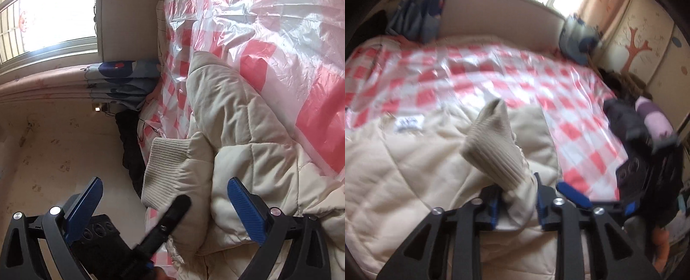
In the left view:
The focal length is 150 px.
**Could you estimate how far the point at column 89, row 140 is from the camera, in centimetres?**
approximately 129.5 cm

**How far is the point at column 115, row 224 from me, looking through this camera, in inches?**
approximately 34.4 in

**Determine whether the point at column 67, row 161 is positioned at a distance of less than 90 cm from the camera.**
no

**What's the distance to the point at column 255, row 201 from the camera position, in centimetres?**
approximately 7.8 cm

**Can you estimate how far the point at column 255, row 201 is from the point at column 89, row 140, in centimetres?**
approximately 146.6 cm

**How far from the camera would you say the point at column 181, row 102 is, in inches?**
approximately 21.4 in

